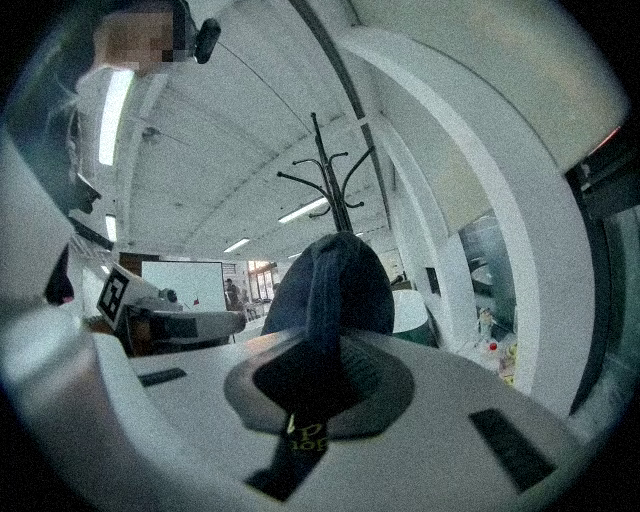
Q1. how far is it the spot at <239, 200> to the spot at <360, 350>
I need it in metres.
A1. 2.98

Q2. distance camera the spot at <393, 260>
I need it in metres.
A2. 4.15

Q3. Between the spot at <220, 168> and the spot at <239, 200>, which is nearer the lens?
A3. spot at <220, 168>

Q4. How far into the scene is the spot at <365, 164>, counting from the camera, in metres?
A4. 2.27

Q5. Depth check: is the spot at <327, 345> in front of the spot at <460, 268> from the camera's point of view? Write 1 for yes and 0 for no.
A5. 1

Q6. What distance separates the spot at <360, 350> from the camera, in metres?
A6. 0.07

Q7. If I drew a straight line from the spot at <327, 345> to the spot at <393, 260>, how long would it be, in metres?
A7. 4.58

